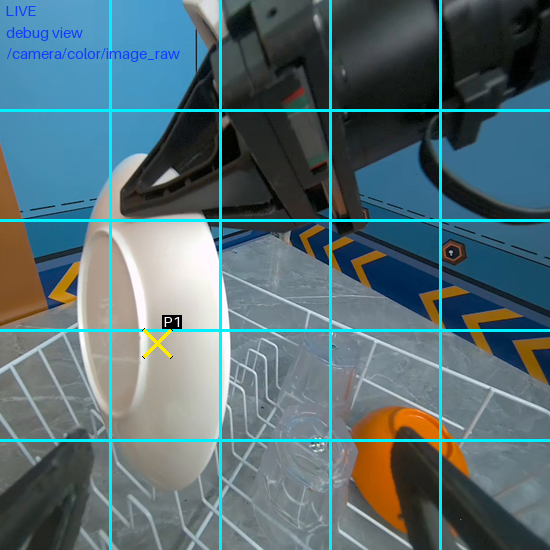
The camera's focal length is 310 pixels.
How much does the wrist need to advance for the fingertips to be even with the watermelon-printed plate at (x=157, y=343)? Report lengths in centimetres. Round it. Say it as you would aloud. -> five centimetres
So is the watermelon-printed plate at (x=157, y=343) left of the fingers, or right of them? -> left
